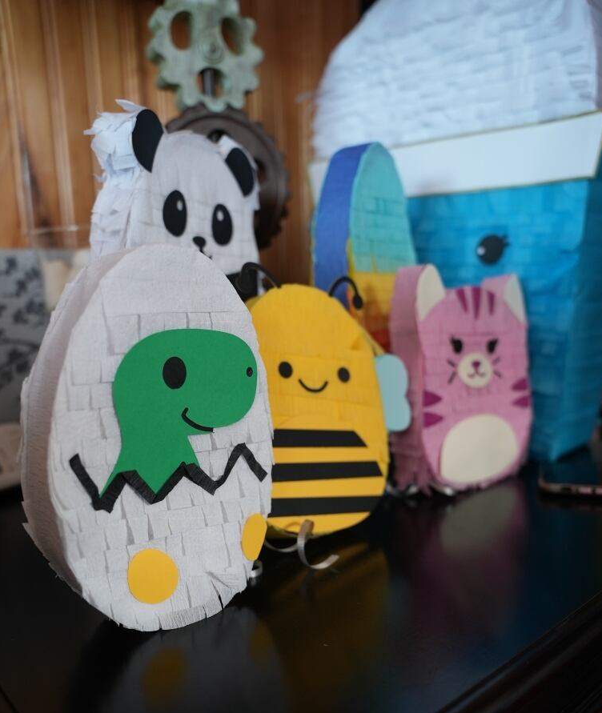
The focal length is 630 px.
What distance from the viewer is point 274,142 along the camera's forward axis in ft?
2.74

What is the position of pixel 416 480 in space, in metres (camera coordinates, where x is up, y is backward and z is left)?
(-0.13, -0.65, -0.12)

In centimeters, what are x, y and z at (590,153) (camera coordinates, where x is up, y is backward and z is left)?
(23, -71, -33)

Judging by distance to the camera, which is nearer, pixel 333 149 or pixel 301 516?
pixel 301 516

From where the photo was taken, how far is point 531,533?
0.57m

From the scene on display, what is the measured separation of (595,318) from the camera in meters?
0.80

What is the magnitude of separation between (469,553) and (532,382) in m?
0.32

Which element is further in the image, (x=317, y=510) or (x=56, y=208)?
(x=56, y=208)

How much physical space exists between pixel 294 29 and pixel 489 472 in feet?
2.68

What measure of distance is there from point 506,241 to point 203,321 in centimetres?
50

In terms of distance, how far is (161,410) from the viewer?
401 millimetres

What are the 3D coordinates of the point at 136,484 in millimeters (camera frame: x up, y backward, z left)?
(-80, -392, 103)

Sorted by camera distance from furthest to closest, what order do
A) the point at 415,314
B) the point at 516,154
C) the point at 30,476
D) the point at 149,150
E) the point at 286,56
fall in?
the point at 286,56
the point at 516,154
the point at 415,314
the point at 149,150
the point at 30,476

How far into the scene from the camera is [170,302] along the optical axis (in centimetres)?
41

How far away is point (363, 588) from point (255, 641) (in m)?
0.10

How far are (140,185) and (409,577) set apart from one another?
0.37 m

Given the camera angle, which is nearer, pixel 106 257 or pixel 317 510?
pixel 106 257

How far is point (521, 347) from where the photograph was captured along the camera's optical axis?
73cm

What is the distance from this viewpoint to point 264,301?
51 centimetres

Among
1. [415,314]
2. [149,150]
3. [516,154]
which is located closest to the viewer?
[149,150]

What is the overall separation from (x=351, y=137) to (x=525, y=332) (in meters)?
0.37

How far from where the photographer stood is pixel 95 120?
1.62ft

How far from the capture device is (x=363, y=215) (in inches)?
27.2
